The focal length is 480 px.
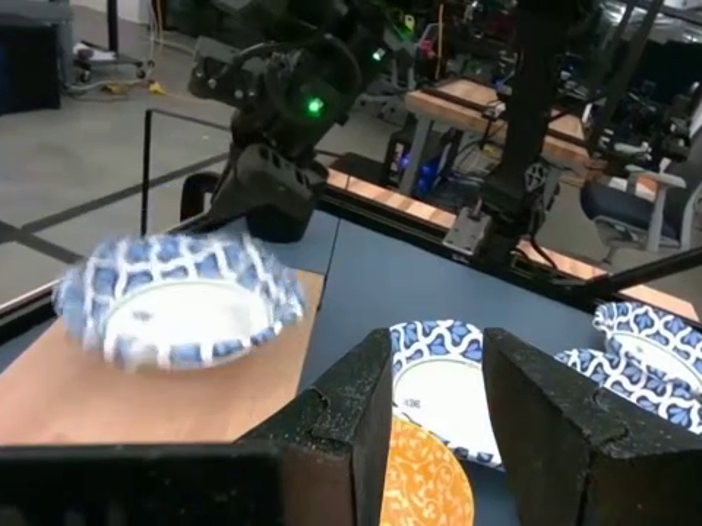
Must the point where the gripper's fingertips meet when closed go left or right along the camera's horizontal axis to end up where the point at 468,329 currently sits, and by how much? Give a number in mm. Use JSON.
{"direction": "right", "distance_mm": 109}

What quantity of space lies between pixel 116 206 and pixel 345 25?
235.1cm

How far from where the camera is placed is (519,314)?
0.681 meters

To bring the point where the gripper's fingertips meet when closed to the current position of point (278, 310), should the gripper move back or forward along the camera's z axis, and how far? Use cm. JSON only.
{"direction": "forward", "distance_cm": 27.4}

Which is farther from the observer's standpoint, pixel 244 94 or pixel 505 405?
pixel 244 94

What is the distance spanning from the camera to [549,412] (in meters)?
0.067

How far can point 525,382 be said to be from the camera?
0.076 meters

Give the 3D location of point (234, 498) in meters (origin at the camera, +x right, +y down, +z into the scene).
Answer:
(-0.009, 0.018, 0.037)

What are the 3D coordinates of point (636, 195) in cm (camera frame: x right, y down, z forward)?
(214.2, -51.0, 335.4)

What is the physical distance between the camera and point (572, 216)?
3.581 meters

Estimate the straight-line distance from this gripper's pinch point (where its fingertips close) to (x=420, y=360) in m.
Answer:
0.381

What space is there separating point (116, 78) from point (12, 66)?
1030 millimetres

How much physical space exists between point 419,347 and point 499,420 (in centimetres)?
40.0

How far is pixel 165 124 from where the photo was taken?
142.05 inches

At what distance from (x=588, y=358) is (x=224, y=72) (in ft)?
1.642

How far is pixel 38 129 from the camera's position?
9.787ft

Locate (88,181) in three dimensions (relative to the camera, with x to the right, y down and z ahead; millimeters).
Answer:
(-1342, -417, 2561)

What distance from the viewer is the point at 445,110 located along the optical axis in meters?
2.378

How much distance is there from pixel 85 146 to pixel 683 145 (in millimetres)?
3303

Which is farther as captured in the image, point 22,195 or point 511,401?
point 22,195

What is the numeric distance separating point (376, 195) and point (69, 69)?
3655mm

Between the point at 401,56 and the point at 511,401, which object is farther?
the point at 401,56

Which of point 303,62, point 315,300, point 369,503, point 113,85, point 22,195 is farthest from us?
point 113,85

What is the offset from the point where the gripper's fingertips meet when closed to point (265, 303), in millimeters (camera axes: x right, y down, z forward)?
(-87, 12, 273)

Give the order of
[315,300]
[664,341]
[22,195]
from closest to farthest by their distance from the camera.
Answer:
[315,300] < [664,341] < [22,195]

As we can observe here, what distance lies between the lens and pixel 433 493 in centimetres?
34.0

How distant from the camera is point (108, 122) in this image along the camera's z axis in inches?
132.13
